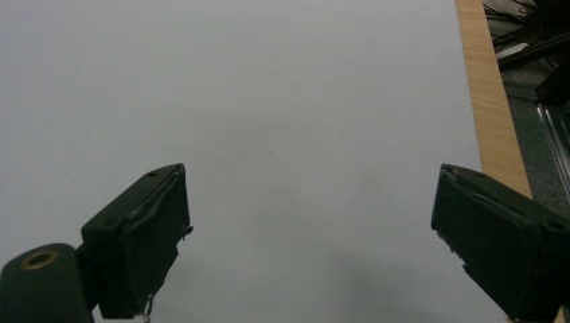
Depth reading at the point at [433, 15]? Answer: 25.0cm
camera to the point at [379, 287] distance pls Answer: 12.7cm
What depth would a depth sensor at the camera report for the point at [440, 250]? Answer: 13.7cm
How far is the point at [503, 176] from me, looking through this camera? Answer: 18.3cm
